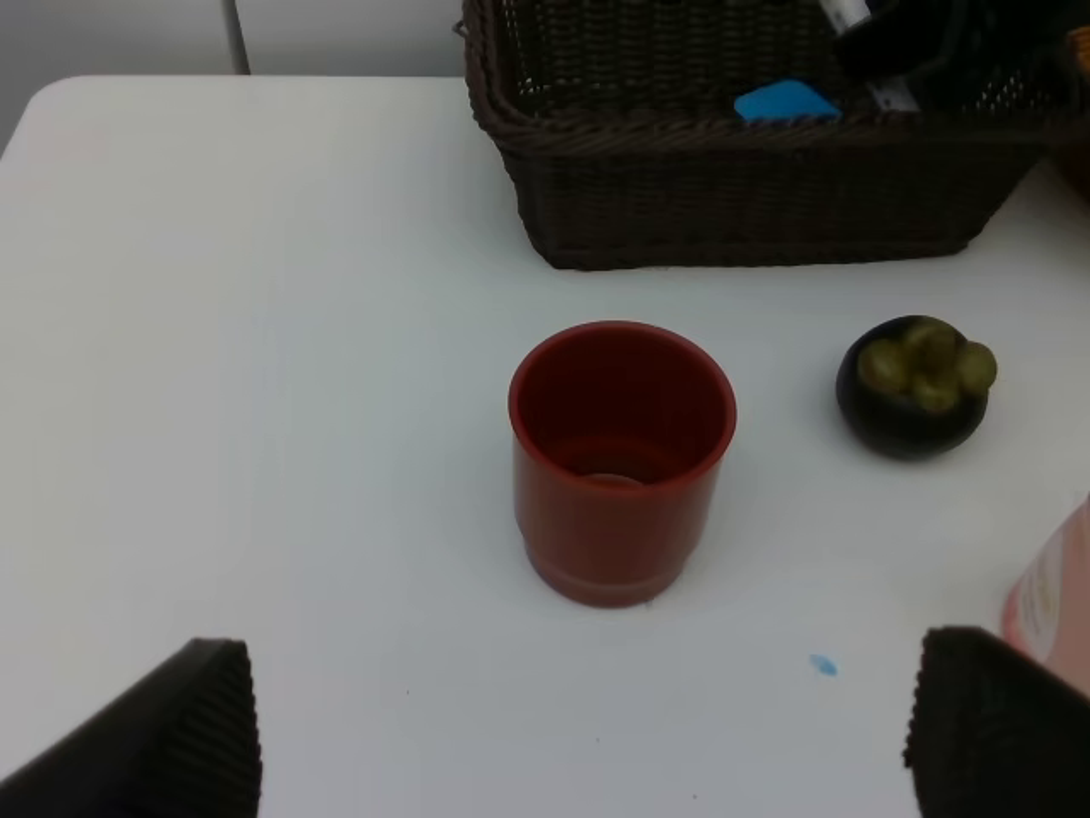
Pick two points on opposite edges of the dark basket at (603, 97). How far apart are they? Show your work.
Real size ~ 25.5 cm
Edges: (489, 134), (1068, 134)
Apparent size = 1068 - 489 = 579 px
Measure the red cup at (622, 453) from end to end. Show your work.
Real size ~ 11.0 cm
Edges: (622, 322), (622, 605)
Apparent size = 605 - 322 = 283 px
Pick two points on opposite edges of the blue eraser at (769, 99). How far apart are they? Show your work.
Real size ~ 4.7 cm
Edges: (736, 101), (823, 98)
Apparent size = sqrt((823 - 736)**2 + (101 - 98)**2) = 87 px
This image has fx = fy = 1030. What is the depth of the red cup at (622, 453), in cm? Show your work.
Depth = focal length * real size / apparent size = 1030 * 11.0 / 283 = 40.0 cm
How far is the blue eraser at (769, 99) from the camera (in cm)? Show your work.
Depth = focal length * real size / apparent size = 1030 * 4.7 / 87 = 55.6 cm
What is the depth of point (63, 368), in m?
0.477
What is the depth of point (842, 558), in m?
0.429
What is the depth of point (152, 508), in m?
0.431
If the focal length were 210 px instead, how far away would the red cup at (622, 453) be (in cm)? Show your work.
Depth = focal length * real size / apparent size = 210 * 11.0 / 283 = 8.2 cm
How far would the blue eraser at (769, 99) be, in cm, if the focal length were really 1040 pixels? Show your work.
Depth = focal length * real size / apparent size = 1040 * 4.7 / 87 = 56.2 cm
